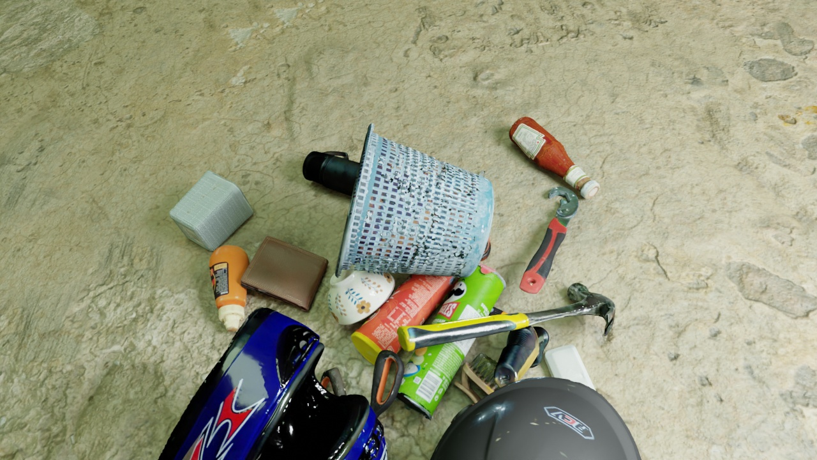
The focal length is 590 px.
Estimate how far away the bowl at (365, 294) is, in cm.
92.2
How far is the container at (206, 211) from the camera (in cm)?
108.2
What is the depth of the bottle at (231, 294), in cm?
98.6
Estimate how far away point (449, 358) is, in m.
0.827
